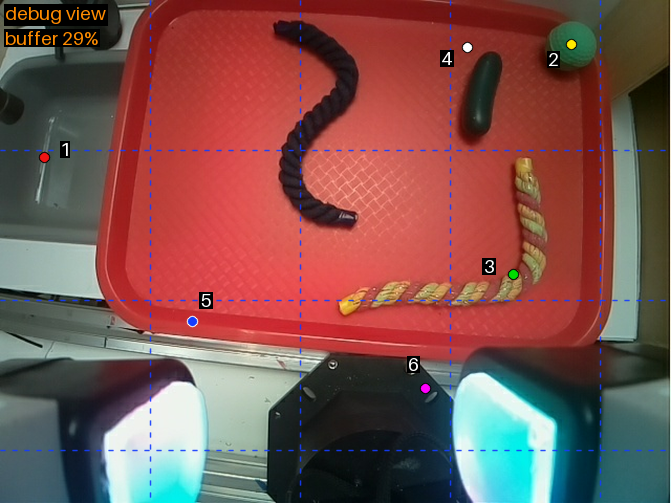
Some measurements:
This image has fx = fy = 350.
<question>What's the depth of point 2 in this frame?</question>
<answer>approx. 257 millimeters</answer>
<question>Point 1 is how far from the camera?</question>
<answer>approx. 299 millimeters</answer>
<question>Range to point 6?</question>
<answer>approx. 254 millimeters</answer>
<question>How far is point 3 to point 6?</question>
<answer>approx. 112 millimeters</answer>
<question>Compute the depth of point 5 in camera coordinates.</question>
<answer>approx. 267 millimeters</answer>
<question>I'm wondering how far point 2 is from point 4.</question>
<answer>approx. 83 millimeters</answer>
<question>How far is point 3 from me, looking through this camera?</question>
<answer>approx. 263 millimeters</answer>
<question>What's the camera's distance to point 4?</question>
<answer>approx. 285 millimeters</answer>
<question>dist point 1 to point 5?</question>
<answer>approx. 212 millimeters</answer>
